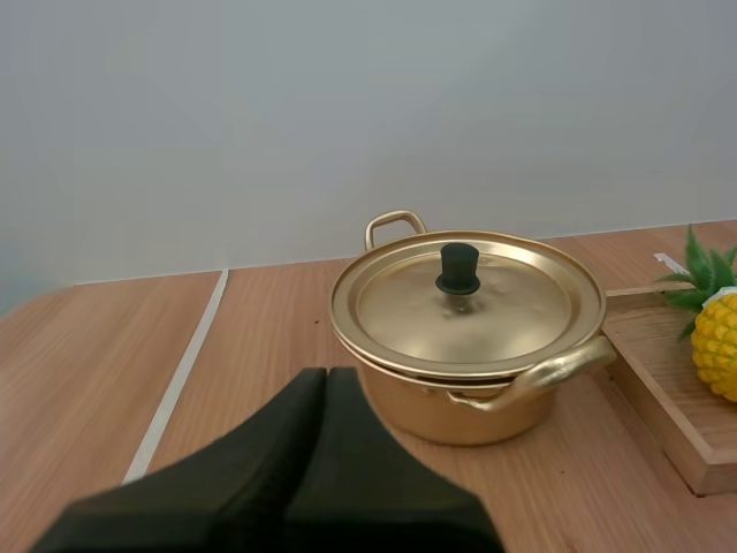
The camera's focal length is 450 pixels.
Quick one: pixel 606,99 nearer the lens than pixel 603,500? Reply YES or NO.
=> NO
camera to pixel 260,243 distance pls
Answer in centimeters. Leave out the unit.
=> 48.7
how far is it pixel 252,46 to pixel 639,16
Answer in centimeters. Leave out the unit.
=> 34.2
